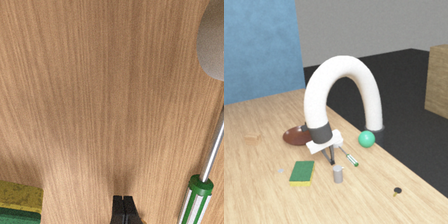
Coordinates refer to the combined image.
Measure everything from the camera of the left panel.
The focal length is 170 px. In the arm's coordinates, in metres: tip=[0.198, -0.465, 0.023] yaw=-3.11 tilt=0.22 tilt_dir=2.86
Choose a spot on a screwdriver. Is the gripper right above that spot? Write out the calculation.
Screwdriver: at (201, 181)
Spot straight below the gripper: (119, 196)
Offset right in the picture ≈ 0.066 m
Offset up in the picture ≈ 0.016 m
Picture right, in the arm's axes = (cos(yaw), sin(yaw)) = (cos(-3.11), sin(-3.11)) = (-1.000, -0.032)
Picture up, in the arm's axes = (-sin(yaw), cos(yaw)) = (0.032, -1.000)
Move = offset right · picture right + offset up · picture up = 0.066 · (-1.000, -0.032) + 0.016 · (0.032, -1.000) = (-0.065, -0.018) m
New position = tip + move = (0.198, -0.465) + (-0.065, -0.018) = (0.133, -0.483) m
Distance to move = √((-0.065)² + (-0.018)²) = 0.067 m
Lined up (within 0.02 m)? 0.067 ≥ 0.02, so no
